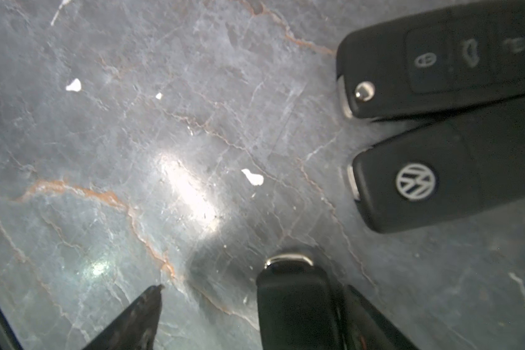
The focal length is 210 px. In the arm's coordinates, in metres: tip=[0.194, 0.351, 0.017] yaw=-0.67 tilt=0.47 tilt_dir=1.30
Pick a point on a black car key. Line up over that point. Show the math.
Black car key: at (297, 309)
Spot straight below the gripper: (255, 279)
Gap right in the picture ~ 0.020 m
Gap up in the picture ~ -0.002 m
Picture right, in the arm's axes = (cos(yaw), sin(yaw)) = (cos(-0.67), sin(-0.67)) = (0.784, -0.621)
Picture up, in the arm's axes = (-sin(yaw), cos(yaw)) = (0.621, 0.784)
Move = gap right * picture right + gap up * picture up = 0.020 * (0.784, -0.621) + (-0.002) * (0.621, 0.784) = (0.014, -0.014) m
Target = tip + move = (0.194, 0.351) + (0.014, -0.014) = (0.208, 0.337) m
Length of the move = sqrt(0.014**2 + (-0.014)**2) = 0.01980 m
Lined up to begin with (within 0.02 m)? 0.01980 < 0.02, so yes
